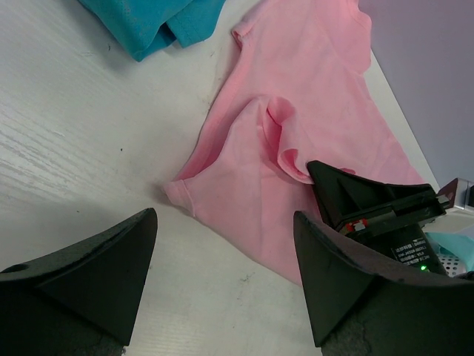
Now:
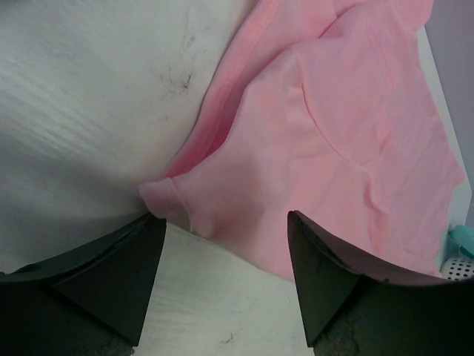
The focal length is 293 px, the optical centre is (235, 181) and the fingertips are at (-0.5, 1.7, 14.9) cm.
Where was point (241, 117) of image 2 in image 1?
[228, 144]
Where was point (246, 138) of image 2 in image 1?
[231, 158]
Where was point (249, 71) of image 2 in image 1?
[232, 113]
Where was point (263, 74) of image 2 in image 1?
[241, 116]
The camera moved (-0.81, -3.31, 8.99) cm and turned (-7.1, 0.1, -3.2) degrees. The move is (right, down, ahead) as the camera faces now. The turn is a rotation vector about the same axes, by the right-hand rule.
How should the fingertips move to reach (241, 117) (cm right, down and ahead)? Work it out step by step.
In image 1: (228, 144)
Lens distortion: small
Corrected for the turn = (228, 144) rotated by (7.1, -0.1, 3.2) degrees = (230, 106)
Parallax in x = 230 - 241 = -11 px
Pixels from centre = 230 - 235 = -5 px
Depth = (focal length * move right - pixels from centre * move ahead) / parallax = (293 * (-0.81) - (-5) * 8.99) / (-11) = (-237.33 - (-44.95)) / (-11) = -192.38 / (-11) = 17.5 cm
Right of the camera = (x - centre x) * depth / focal length = (241 - 235) * 17.5 / 293 = 0.4 cm
Down from the camera = (y - centre y) * depth / focal length = (117 - 181) * 17.5 / 293 = -3.8 cm
From the fingertips = (right, down, depth) - fingertips = (0.4, -3.8, 17.5) - (-0.5, 1.7, 14.9) = (0.9, -5.5, 2.6) cm
If I closed now, would that point be between the fingertips? no
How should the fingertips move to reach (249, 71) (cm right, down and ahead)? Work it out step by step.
In image 1: (232, 113)
Lens distortion: small
Corrected for the turn = (232, 113) rotated by (7.1, -0.1, 3.2) degrees = (236, 73)
Parallax in x = 236 - 249 = -13 px
Pixels from centre = 236 - 235 = 1 px
Depth = (focal length * move right - pixels from centre * move ahead) / parallax = (293 * (-0.81) - 1 * 8.99) / (-13) = (-237.33 - 8.99) / (-13) = -246.32 / (-13) = 18.9 cm
Right of the camera = (x - centre x) * depth / focal length = (249 - 235) * 18.9 / 293 = 0.9 cm
Down from the camera = (y - centre y) * depth / focal length = (71 - 181) * 18.9 / 293 = -7.1 cm
From the fingertips = (right, down, depth) - fingertips = (0.9, -7.1, 18.9) - (-0.5, 1.7, 14.9) = (1.4, -8.8, 4.0) cm
If I closed now, would that point be between the fingertips? no
